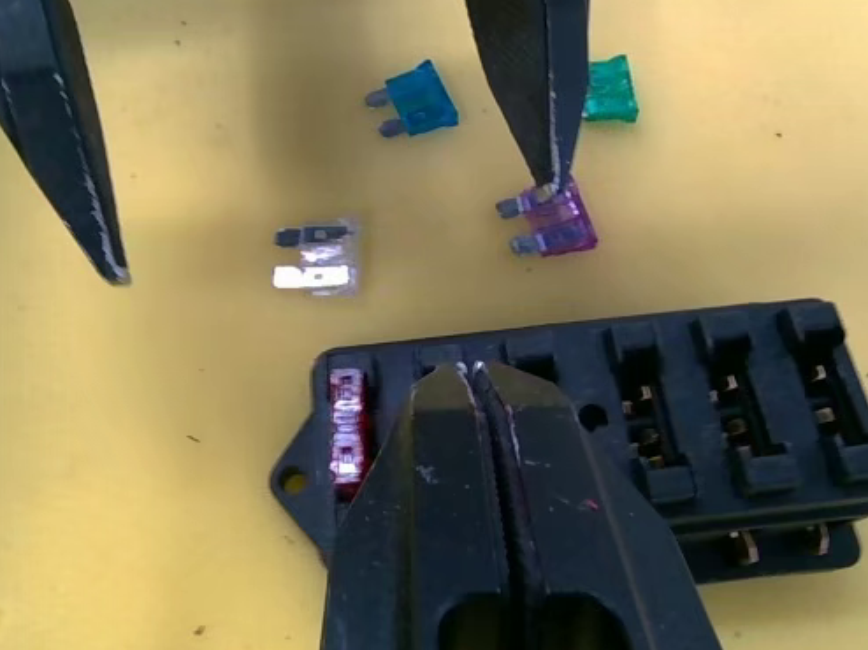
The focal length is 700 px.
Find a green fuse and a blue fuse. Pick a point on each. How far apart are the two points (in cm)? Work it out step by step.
Green fuse: pixel (610, 90), depth ~ 16.9 cm
Blue fuse: pixel (419, 97), depth ~ 16.6 cm
Offset in the image plane ~ 4.6 cm
Depth offset = 16.9 - 16.6 = 0.3 cm
Distance = sqrt(offset in the image plane**2 + depth offset**2) = sqrt(4.6**2 + 0.3**2) = 4.6 cm
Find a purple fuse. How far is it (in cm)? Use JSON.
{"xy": [556, 222], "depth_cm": 15.4}
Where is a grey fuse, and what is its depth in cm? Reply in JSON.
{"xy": [315, 257], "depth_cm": 15.1}
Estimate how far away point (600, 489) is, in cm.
6.8
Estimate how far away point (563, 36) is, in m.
0.112
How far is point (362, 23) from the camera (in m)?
0.181
